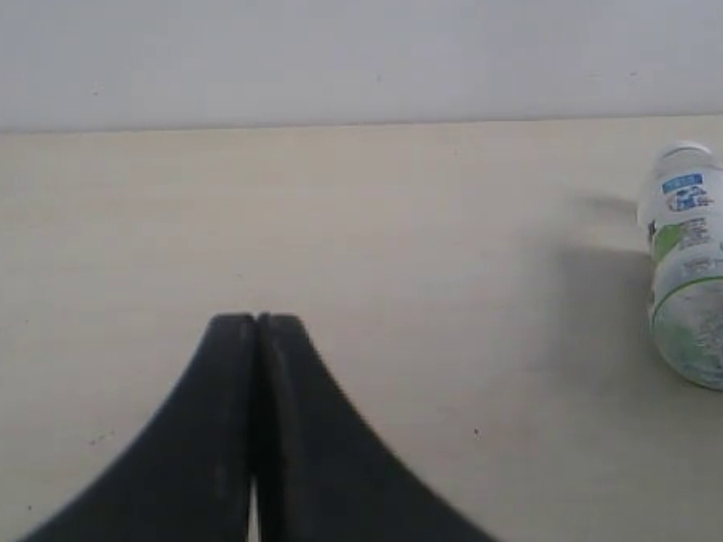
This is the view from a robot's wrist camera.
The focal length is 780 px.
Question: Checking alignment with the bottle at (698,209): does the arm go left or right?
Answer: right

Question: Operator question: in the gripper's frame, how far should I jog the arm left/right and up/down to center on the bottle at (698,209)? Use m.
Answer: right by 0.265m, down by 0.122m

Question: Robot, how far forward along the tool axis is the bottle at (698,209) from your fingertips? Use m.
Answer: 0.337m

